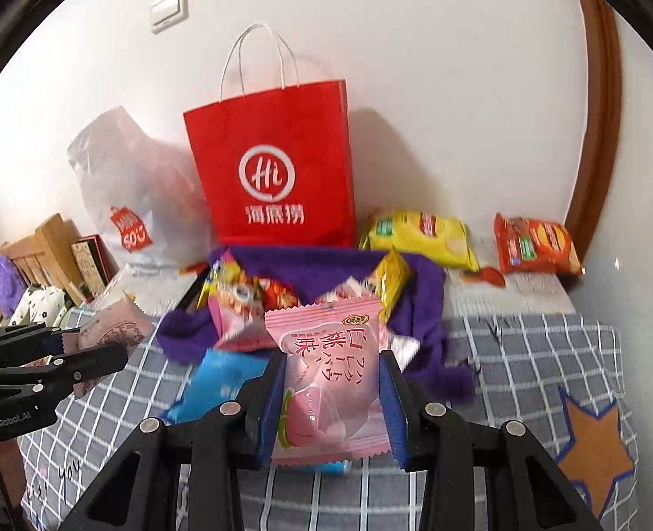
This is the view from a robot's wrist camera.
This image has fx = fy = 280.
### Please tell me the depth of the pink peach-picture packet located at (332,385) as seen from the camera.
It's roughly 0.102 m from the lens.

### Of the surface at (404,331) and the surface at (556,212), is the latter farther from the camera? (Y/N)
Y

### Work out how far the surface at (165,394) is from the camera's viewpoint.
The depth is 0.261 m.

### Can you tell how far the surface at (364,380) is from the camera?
Maybe 0.104 m.

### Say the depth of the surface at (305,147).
0.328 m, roughly.

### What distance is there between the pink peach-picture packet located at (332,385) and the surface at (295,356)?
Roughly 0.020 m.

